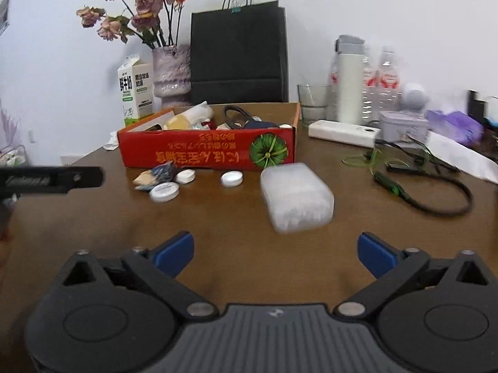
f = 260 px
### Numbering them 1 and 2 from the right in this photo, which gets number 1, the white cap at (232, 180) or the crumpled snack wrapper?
The white cap

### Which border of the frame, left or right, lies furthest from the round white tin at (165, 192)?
Right

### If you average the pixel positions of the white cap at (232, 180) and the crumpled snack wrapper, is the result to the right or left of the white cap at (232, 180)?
Left

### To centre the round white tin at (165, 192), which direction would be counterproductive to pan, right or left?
Right

